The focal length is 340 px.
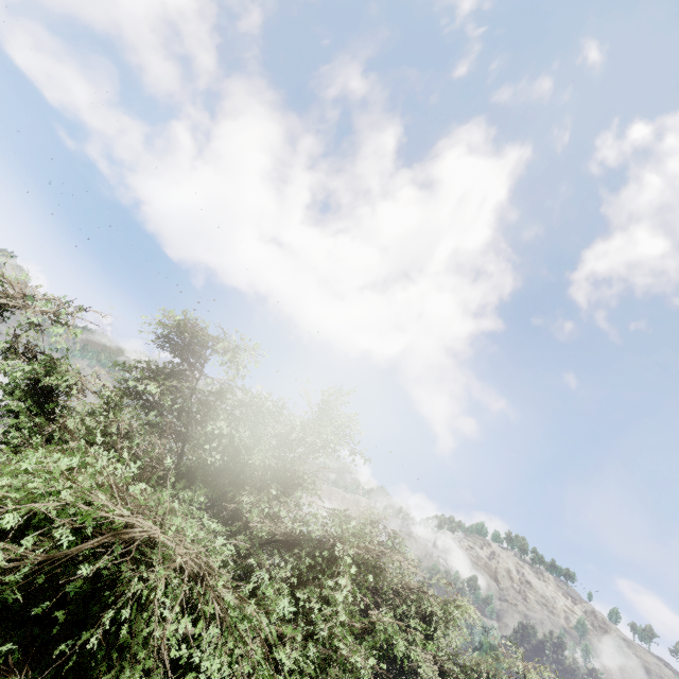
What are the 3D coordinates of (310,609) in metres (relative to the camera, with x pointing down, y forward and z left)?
(4.04, 5.08, 0.44)

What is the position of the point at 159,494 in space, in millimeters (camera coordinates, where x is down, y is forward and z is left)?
(1163, 2541, 1346)

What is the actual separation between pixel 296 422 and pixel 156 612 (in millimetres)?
3264

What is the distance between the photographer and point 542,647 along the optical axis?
61719mm

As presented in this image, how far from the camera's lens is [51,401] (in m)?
4.22

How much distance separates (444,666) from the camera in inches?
316

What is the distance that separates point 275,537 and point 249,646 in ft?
11.0

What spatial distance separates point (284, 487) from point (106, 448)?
3153 millimetres

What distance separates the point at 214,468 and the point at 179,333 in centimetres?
186

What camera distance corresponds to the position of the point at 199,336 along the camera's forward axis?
4574 millimetres

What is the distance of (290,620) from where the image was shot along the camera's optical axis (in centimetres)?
471

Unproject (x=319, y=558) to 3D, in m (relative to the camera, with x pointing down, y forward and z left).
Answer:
(2.78, 4.31, 0.25)

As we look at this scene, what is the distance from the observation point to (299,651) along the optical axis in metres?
3.45

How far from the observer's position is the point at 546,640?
2446 inches

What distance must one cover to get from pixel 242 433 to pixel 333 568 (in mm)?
2038

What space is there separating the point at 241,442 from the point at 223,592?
2.60 metres

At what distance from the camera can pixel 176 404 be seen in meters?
4.57

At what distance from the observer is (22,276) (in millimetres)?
4164
